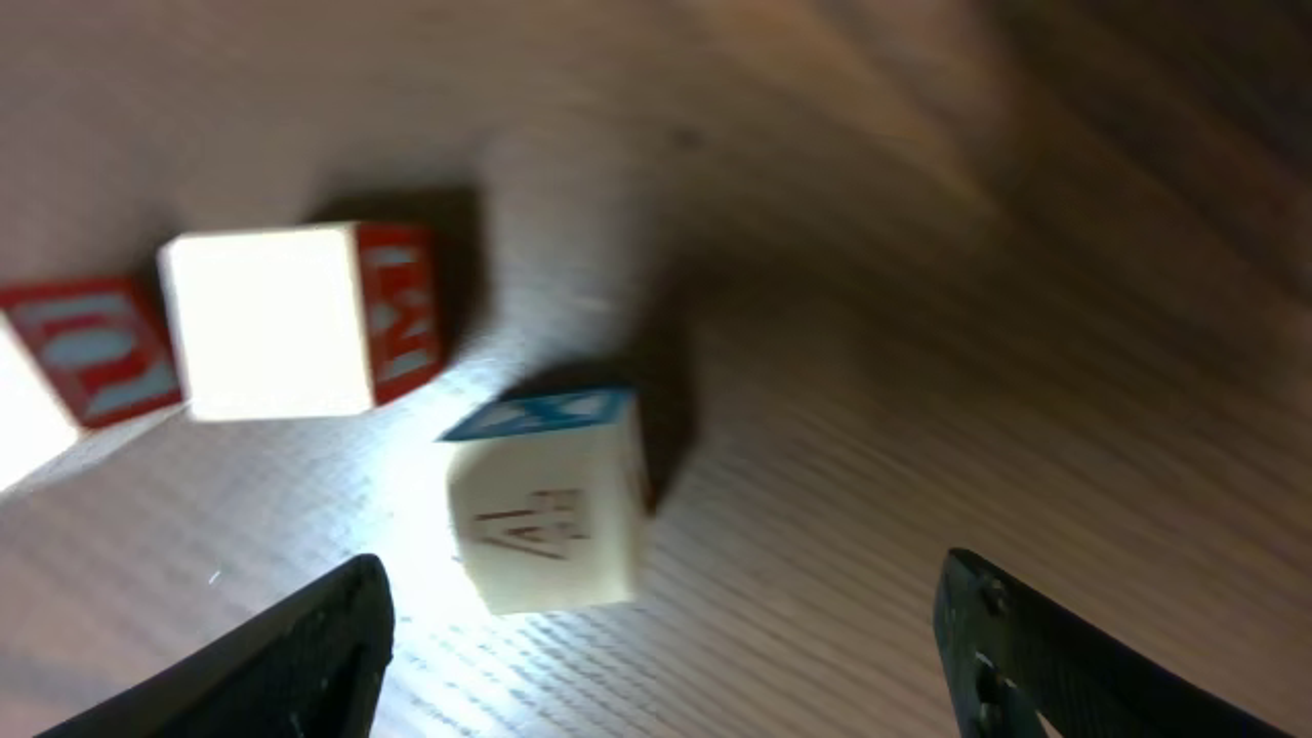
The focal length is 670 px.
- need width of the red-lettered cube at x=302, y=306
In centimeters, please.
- 2.9 cm
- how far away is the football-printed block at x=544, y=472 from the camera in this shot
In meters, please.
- 0.103 m
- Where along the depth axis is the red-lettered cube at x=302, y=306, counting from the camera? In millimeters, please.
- 102 mm
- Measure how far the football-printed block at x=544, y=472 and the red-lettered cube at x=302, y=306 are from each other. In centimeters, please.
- 4.5 cm
